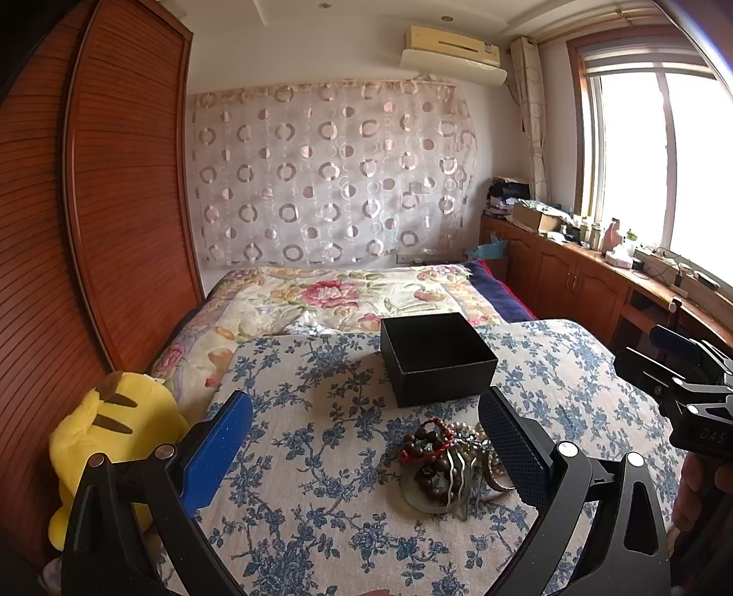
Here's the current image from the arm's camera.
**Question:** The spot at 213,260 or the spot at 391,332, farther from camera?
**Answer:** The more distant is the spot at 213,260.

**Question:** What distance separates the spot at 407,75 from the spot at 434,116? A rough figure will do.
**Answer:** Best guess: 0.4 metres.

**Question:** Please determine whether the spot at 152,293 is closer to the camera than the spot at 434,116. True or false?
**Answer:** True.

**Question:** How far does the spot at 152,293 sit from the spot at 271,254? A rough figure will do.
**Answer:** They're about 1.4 metres apart.

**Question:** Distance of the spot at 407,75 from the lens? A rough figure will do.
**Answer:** I'd say 1.6 metres.

